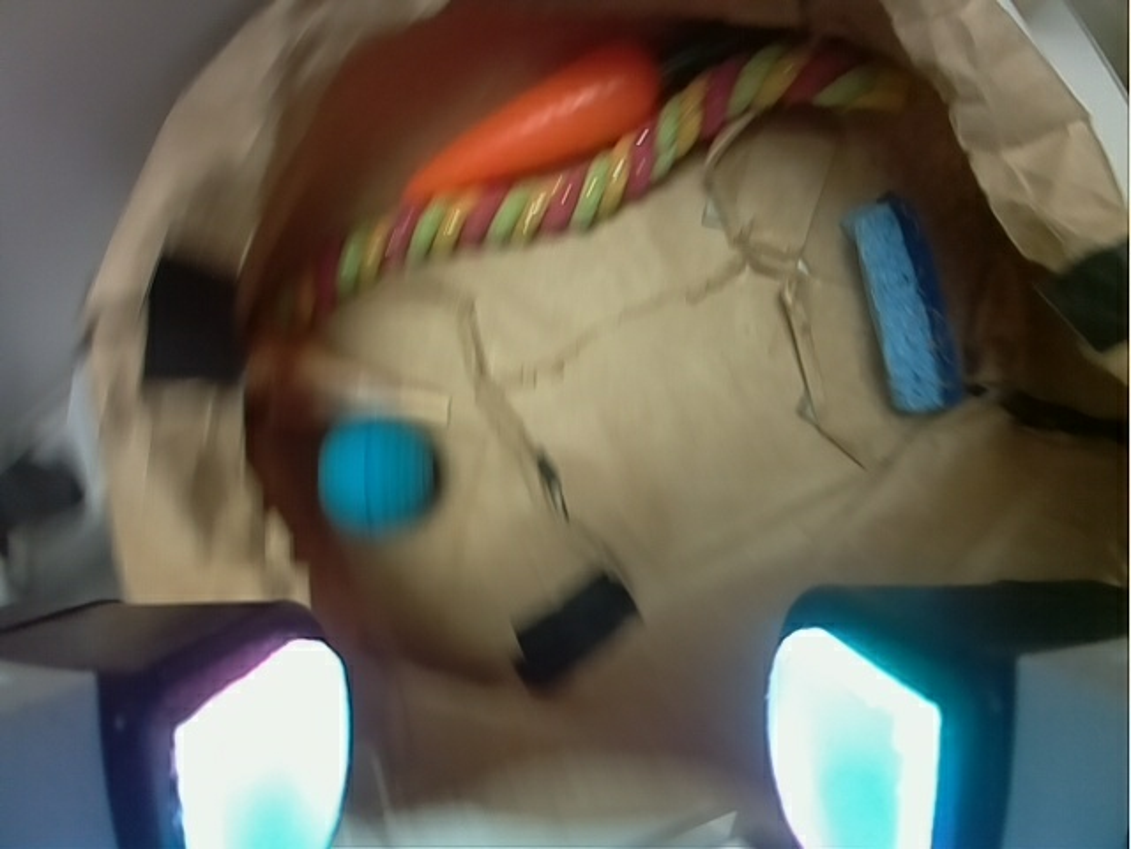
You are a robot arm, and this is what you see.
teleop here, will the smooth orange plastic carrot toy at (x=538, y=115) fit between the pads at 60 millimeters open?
Yes
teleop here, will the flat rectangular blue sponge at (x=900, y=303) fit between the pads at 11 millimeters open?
No
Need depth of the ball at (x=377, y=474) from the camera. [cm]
Approx. 19 centimeters
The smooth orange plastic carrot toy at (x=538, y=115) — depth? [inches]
Approx. 7 inches
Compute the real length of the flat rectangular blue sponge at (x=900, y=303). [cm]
Approx. 7 centimeters
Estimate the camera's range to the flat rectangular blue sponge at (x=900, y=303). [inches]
Approx. 7 inches
